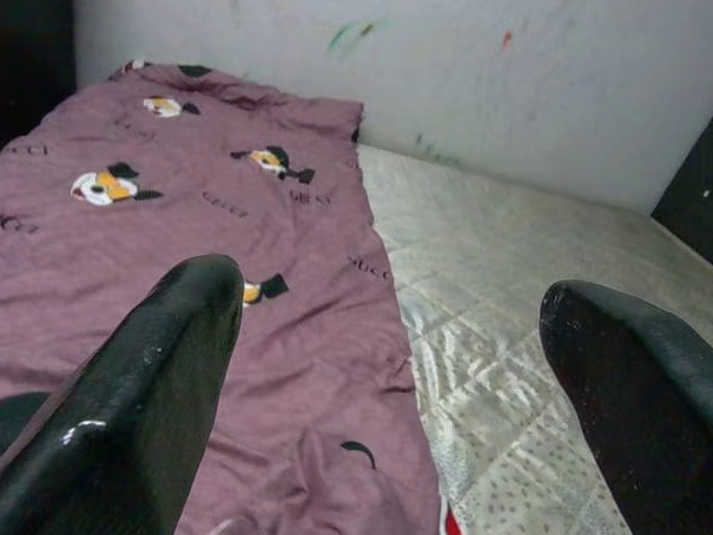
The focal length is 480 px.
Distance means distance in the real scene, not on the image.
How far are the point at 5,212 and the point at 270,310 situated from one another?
1.281 ft

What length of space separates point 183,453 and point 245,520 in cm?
34.0

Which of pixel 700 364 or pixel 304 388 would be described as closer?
pixel 700 364

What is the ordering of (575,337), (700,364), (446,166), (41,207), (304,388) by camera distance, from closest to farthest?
1. (700,364)
2. (575,337)
3. (304,388)
4. (41,207)
5. (446,166)

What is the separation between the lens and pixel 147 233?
27.96 inches

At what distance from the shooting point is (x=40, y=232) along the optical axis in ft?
2.125

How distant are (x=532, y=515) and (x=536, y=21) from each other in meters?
1.203

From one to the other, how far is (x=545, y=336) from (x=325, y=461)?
1.168 feet

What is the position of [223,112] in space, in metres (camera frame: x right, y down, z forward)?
(-0.328, -0.383, 1.183)

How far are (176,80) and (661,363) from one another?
1327 mm

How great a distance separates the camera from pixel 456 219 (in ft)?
3.603

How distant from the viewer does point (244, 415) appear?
19.32 inches

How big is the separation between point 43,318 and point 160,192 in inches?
13.39

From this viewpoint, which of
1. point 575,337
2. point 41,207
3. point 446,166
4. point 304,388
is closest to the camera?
point 575,337

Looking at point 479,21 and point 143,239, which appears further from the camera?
point 479,21

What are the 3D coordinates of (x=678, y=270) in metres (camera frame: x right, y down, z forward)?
(0.817, 0.007, 1.204)

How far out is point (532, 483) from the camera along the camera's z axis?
1.753 feet

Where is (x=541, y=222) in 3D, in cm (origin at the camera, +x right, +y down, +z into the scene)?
(47.8, -11.8, 123.4)

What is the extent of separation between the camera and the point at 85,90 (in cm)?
105.5

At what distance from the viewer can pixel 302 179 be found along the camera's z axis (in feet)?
3.330

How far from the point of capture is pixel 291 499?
0.400m

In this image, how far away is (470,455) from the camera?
546 mm
